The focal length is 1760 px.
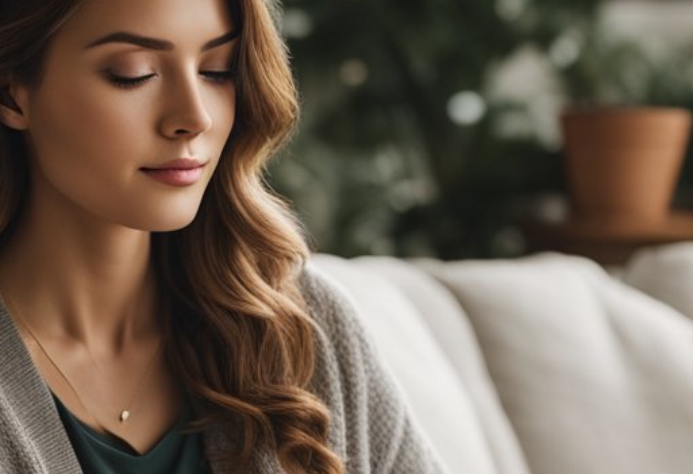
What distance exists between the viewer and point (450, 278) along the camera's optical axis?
2325 mm

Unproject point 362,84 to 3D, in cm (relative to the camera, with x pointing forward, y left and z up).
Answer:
(383, -3, 33)

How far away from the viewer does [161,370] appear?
154cm

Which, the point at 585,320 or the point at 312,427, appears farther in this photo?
the point at 585,320

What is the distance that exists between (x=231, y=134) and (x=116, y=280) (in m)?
0.16

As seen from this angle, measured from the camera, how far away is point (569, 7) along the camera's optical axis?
350cm

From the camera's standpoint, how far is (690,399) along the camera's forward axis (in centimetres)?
227

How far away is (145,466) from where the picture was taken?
1465 mm

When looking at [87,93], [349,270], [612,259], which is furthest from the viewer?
[612,259]

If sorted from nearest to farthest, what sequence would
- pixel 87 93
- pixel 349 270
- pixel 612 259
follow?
pixel 87 93, pixel 349 270, pixel 612 259

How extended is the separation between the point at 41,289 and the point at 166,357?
0.13 m

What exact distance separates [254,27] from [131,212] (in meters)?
0.19

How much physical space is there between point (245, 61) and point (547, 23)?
2323mm

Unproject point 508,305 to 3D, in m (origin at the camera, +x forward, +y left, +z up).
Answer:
(2.29, -0.21, -0.09)

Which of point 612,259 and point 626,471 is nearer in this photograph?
point 626,471

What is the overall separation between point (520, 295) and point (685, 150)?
153 cm

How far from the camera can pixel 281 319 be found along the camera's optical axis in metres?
1.55

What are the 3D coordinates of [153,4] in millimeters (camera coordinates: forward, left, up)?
(1405, 155, 186)

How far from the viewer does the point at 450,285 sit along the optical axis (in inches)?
91.2

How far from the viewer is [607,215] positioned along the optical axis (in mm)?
3374

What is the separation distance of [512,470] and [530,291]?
0.27 metres

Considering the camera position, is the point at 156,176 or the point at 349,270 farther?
the point at 349,270

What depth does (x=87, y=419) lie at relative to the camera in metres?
1.46
